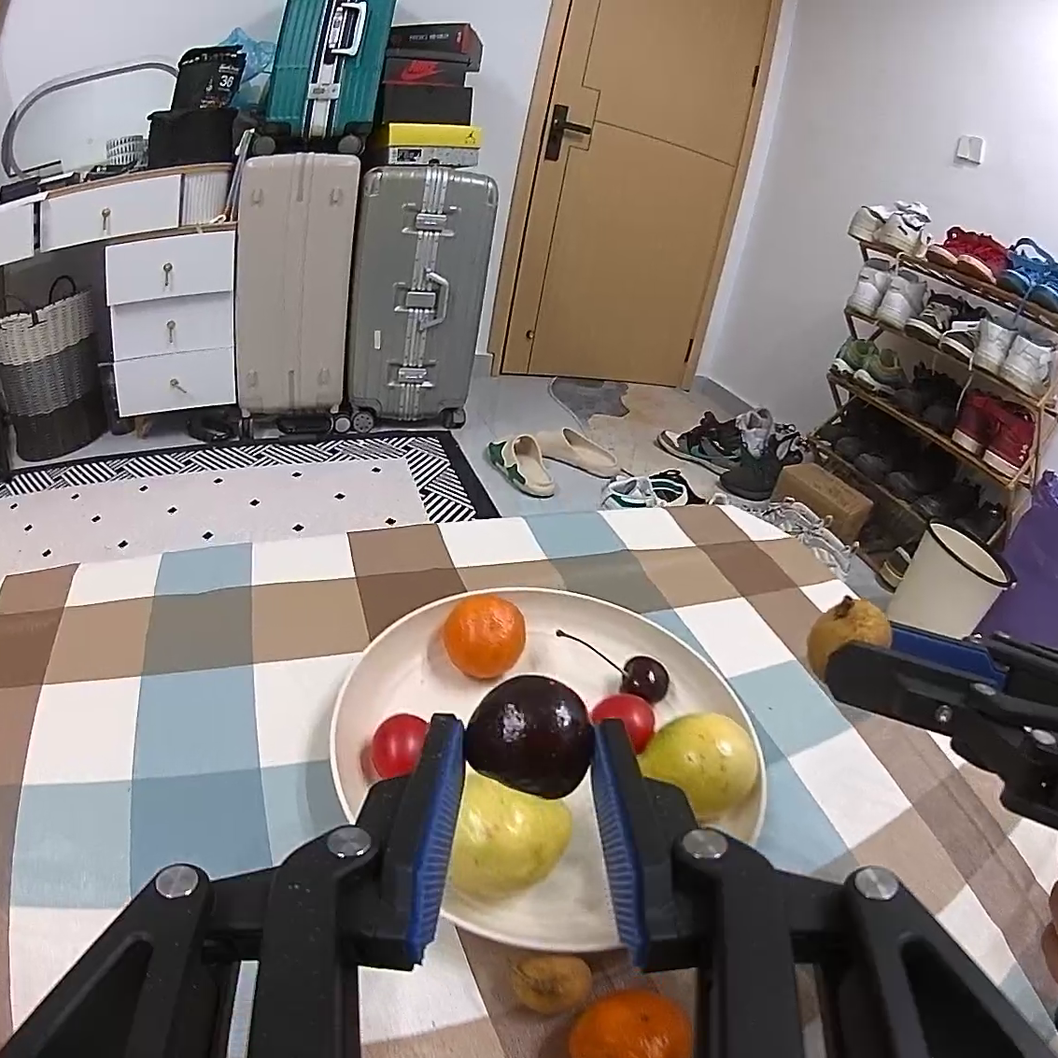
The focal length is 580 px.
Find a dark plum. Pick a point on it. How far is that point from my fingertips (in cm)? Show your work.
Where the fingertips would meet: pixel (524, 735), depth ~ 13.1 cm
Dark plum: pixel (531, 736), depth ~ 11.4 cm
Ahead = object depth - fingertip depth = 11.4 - 13.1 = -1.7 cm
Right of the fingertips ~ 0.1 cm
Down from the fingertips ~ -0.4 cm
Distance = sqrt(ahead**2 + right**2 + down**2) = sqrt((-1.7)**2 + 0.1**2 + (-0.4)**2) = 1.7 cm
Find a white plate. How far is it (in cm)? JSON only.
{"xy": [543, 925], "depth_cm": 19.2}
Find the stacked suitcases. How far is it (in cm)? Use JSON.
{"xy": [366, 290], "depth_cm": 126.5}
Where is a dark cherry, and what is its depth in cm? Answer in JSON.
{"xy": [646, 680], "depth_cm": 28.5}
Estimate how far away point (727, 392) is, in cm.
221.9
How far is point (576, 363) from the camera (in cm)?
213.6
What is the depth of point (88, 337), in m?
1.107
